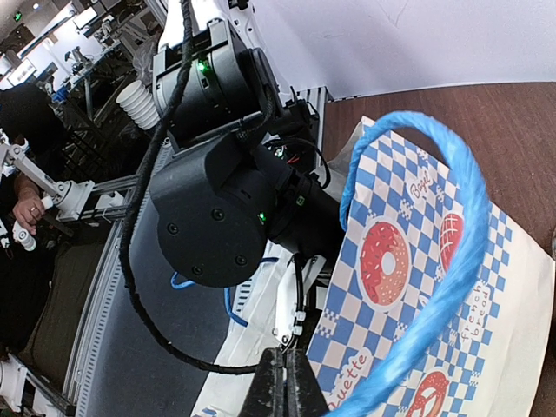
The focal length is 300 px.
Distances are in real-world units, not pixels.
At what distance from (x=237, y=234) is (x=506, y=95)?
0.69 m

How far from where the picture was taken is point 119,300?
1.893 feet

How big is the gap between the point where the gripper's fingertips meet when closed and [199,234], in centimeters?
7.6

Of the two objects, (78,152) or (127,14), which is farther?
(78,152)

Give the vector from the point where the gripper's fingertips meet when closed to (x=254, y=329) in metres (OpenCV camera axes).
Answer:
(-0.045, 0.139, 0.345)

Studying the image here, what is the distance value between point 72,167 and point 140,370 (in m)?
3.06

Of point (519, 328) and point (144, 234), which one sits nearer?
point (519, 328)

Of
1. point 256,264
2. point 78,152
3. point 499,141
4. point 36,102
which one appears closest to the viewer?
point 256,264

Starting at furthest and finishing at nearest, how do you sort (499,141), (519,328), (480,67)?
(480,67), (499,141), (519,328)

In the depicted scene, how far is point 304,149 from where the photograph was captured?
1.947ft

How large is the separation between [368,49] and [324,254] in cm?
58.3

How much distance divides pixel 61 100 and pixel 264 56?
136.19 inches

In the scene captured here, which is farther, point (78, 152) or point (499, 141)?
point (78, 152)

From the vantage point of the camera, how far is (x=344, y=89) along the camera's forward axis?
2.345 feet

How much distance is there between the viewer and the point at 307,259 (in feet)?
0.74

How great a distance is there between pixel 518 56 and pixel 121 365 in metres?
1.14

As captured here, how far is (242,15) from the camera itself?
34.5cm

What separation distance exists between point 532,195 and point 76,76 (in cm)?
404.0

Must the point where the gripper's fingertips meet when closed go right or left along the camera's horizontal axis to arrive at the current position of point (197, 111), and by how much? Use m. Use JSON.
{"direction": "left", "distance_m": 0.057}

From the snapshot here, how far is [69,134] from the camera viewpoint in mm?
2126

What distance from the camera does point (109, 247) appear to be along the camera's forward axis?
27.31 inches

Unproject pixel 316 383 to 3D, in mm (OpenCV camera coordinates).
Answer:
(9, 48, 70)

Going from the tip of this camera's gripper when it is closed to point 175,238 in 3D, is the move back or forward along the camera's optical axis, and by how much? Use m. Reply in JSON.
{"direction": "forward", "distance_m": 0.051}

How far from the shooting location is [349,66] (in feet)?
2.16

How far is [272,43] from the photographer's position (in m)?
0.64

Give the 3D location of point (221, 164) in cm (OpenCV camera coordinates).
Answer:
(-3.1, -2.1, 14.7)

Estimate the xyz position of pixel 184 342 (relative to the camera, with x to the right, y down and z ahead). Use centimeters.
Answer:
(-17.3, 24.1, 46.6)
